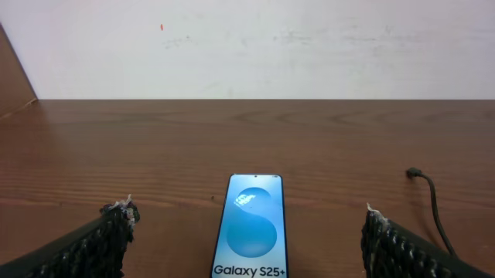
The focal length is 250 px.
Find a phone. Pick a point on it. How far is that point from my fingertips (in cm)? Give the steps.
Where the fingertips would meet: pixel (246, 228), depth ≈ 9.5 cm
Phone: pixel (250, 255), depth ≈ 25.7 cm
Ahead = object depth - fingertip depth = 25.7 - 9.5 = 16.2 cm
Right of the fingertips ≈ 0.2 cm
Down from the fingertips ≈ 8.6 cm
Distance = √(ahead² + right² + down²) = √(16.2² + 0.2² + 8.6²) = 18.3 cm
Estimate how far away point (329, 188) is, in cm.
35.1
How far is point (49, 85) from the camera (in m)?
0.629
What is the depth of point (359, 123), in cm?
50.9
